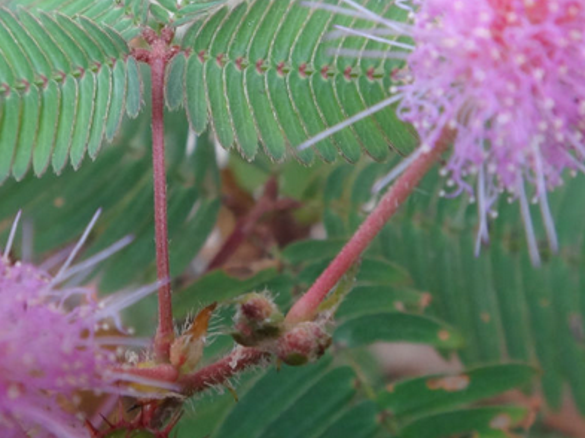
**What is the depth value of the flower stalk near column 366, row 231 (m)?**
roughly 0.071 m

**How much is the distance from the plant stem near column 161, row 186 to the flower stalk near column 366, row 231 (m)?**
roughly 0.016 m

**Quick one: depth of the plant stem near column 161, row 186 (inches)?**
roughly 3.1 in

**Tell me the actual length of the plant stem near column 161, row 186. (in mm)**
roughly 24 mm

